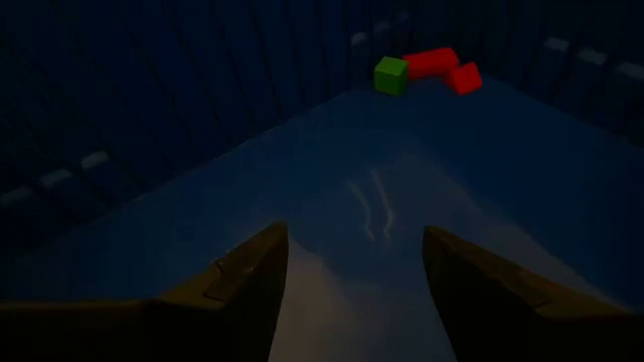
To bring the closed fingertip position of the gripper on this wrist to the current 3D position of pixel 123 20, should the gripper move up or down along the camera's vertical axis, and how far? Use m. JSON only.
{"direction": "up", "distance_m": 0.136}

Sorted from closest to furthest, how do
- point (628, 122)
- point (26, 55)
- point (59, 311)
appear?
point (59, 311) < point (26, 55) < point (628, 122)

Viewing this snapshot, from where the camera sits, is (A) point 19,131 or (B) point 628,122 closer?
(A) point 19,131

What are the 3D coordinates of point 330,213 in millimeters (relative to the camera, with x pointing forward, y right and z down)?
(289, 7, 27)

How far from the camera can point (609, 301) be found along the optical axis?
0.21 m

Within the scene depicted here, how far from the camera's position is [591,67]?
0.29 meters

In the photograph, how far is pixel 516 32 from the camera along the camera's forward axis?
327 mm

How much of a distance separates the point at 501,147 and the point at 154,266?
333 millimetres

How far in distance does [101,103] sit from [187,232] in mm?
127

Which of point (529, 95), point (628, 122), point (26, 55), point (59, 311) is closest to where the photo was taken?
point (59, 311)

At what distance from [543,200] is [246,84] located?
0.28m

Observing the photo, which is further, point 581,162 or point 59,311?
point 581,162

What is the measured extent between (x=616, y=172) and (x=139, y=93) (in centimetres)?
40.5

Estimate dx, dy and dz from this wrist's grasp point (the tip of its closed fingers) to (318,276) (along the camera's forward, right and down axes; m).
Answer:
(0.144, -0.014, 0.054)

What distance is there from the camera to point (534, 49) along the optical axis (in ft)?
1.05

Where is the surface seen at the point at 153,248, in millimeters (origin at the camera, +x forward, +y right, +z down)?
(288, -150, 58)

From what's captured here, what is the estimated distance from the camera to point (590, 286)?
0.22m

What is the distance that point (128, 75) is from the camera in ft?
0.84

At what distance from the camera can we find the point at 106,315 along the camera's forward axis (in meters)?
0.04

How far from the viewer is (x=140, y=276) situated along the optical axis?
0.27 metres

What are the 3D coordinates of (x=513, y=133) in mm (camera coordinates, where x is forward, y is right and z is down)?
(319, 188, -49)

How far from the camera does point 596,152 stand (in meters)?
0.29

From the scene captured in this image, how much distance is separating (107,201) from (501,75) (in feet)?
1.42

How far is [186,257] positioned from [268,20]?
22.0 centimetres

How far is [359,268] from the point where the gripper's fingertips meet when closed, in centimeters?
15.2

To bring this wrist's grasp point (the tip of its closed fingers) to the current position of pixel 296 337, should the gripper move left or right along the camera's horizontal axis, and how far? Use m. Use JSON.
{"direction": "left", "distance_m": 0.029}

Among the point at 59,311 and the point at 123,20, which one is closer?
the point at 59,311
